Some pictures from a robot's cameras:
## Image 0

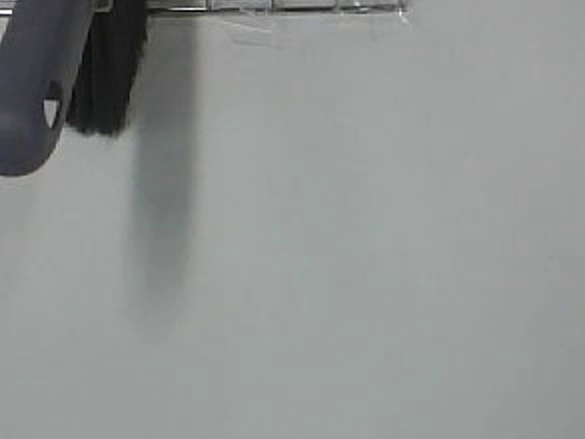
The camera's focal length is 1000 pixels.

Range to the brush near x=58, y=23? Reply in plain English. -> Maybe 38.1 cm.
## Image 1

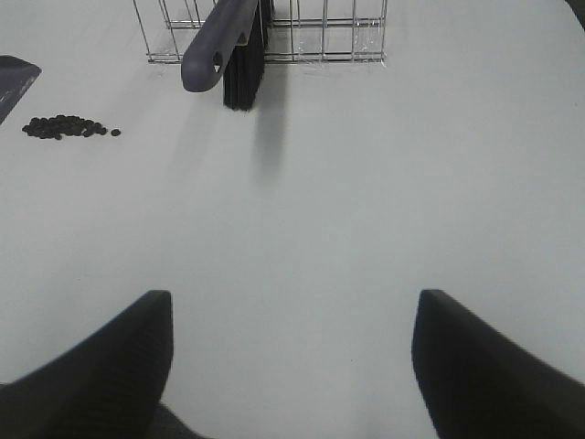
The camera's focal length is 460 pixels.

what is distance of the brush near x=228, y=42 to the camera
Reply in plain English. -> 38.3 cm.
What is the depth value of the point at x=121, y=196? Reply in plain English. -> Depth: 44.9 cm.
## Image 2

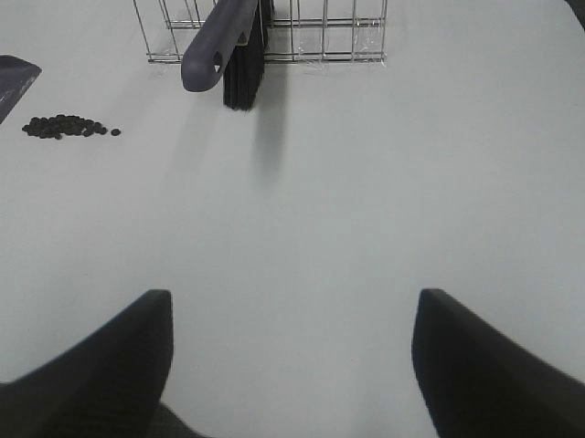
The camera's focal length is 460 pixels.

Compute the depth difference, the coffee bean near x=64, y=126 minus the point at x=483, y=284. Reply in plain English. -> The coffee bean near x=64, y=126 sits 14.3 cm further back.
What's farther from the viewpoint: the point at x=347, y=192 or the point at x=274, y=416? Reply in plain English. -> It's the point at x=347, y=192.
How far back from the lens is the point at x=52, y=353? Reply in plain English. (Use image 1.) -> Roughly 35.5 cm from the viewpoint.
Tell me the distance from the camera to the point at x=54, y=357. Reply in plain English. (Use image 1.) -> About 35.4 cm from the camera.
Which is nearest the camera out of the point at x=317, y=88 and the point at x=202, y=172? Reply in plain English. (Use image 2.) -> the point at x=202, y=172
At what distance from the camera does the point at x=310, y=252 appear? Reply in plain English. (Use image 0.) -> 48.5 cm or so.
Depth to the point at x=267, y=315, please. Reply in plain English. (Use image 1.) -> 36.4 cm from the camera.
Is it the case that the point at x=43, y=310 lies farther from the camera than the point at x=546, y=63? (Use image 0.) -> no
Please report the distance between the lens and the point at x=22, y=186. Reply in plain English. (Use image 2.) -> Roughly 46.3 cm from the viewpoint.
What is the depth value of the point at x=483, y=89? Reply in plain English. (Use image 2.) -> Close to 51.9 cm.
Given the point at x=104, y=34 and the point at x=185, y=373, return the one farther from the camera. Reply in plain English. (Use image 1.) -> The more distant is the point at x=104, y=34.
